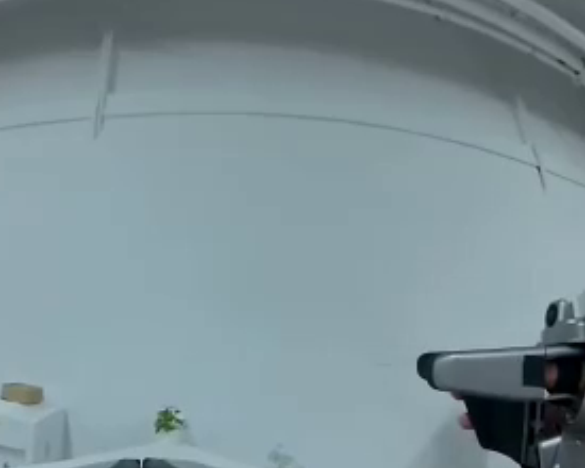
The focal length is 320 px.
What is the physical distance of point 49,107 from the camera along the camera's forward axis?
128.0 cm

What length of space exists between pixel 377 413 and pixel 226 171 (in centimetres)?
119.5

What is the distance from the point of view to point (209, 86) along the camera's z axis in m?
1.559

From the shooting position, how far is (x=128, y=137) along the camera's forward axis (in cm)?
133.5

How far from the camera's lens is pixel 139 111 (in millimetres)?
1391

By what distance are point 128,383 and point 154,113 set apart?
4.005 feet

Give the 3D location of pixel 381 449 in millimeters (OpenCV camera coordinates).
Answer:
(440, 858, 1254)

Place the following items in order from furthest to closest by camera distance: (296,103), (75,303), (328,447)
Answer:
(296,103) > (328,447) > (75,303)

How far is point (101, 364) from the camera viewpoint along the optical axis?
3.296 ft

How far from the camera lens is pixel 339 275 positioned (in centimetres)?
141.0

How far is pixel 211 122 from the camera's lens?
1471 mm

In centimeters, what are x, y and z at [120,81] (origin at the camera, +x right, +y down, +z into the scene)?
(-79.3, -81.8, 144.7)

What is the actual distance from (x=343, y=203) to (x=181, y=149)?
0.742 m

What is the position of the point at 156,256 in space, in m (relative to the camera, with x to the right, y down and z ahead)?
(-0.525, 0.079, 1.203)

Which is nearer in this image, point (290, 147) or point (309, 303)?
point (309, 303)

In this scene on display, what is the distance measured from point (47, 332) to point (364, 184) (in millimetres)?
1533

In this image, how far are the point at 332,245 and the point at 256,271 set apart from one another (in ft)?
1.149

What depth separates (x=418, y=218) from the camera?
1624 millimetres

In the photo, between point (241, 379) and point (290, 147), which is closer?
point (241, 379)

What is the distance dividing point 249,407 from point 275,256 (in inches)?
23.89

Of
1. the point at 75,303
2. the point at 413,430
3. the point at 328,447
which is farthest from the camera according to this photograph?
the point at 413,430

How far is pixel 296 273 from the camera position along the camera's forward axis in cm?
135.6

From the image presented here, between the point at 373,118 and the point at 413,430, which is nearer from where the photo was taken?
the point at 413,430
